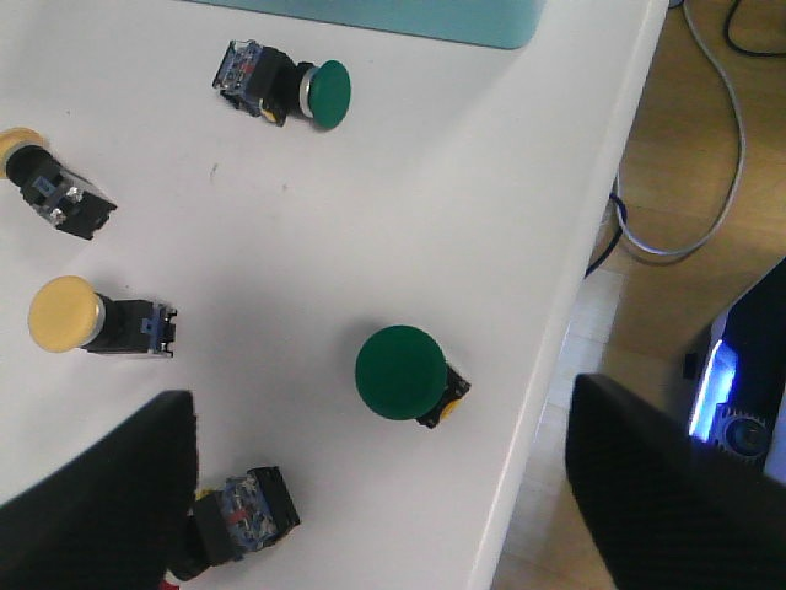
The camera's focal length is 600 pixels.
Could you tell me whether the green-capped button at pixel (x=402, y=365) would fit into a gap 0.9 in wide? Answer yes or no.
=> No
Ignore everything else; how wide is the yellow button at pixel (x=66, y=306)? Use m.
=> Around 0.035 m
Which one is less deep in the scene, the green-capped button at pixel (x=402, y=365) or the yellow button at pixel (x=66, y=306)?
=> The green-capped button
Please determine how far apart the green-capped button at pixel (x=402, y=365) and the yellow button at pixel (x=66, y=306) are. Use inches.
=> Around 6.8 in
